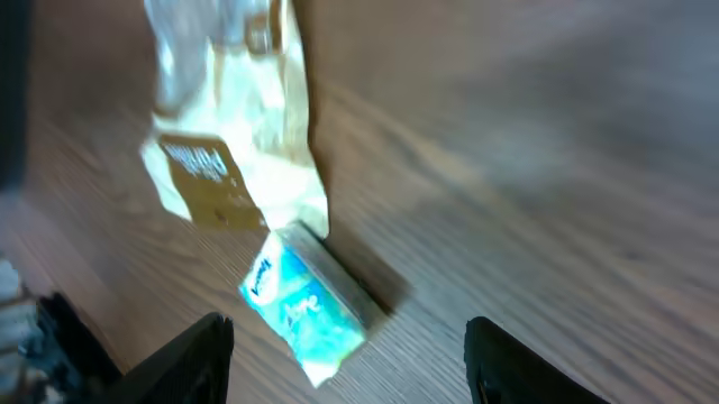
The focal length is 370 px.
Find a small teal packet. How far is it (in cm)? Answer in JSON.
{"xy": [318, 318], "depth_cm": 17.7}
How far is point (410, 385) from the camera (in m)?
0.195
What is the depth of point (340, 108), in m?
0.186
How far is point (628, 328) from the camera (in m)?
0.139
